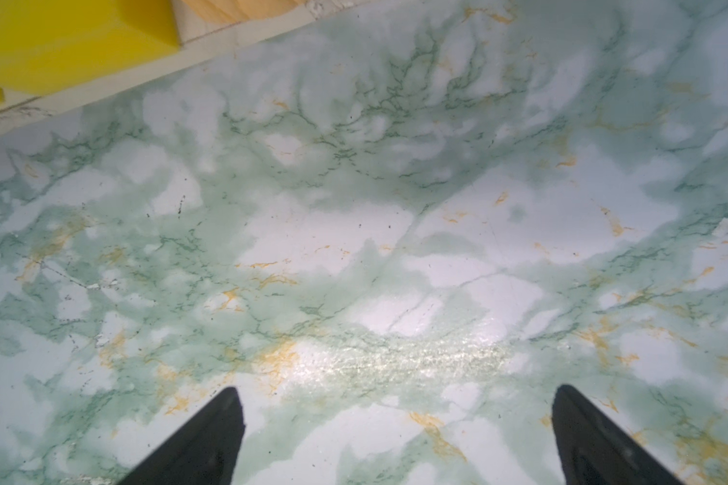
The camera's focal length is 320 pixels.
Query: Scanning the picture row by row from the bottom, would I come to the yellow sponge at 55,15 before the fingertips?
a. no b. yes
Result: a.
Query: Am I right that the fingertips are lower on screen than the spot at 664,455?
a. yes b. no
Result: b.
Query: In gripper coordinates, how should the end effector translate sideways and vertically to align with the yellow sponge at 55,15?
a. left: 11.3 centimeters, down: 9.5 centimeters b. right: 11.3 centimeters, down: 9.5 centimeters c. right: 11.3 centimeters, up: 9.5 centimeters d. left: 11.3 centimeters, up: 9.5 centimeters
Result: d.
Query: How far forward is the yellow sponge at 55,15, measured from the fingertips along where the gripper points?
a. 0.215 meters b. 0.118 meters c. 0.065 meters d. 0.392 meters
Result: c.
